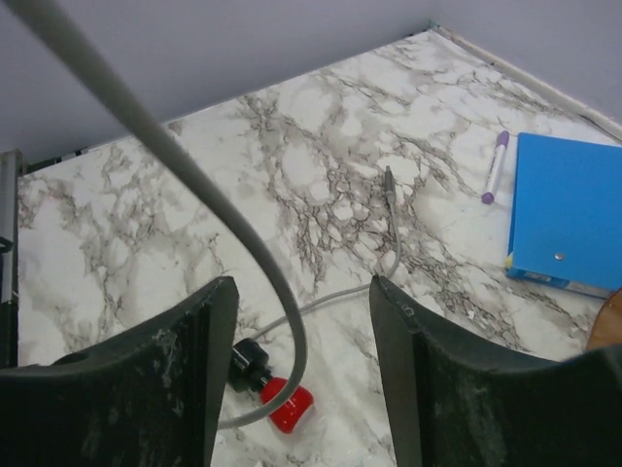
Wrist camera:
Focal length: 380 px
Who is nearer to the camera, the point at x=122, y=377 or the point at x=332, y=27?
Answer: point at x=122, y=377
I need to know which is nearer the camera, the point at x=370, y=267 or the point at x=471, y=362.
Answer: point at x=471, y=362
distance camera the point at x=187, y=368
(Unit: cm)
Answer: 9.6
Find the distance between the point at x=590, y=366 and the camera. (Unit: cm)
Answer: 3.4
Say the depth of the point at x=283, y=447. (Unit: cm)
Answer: 29.8
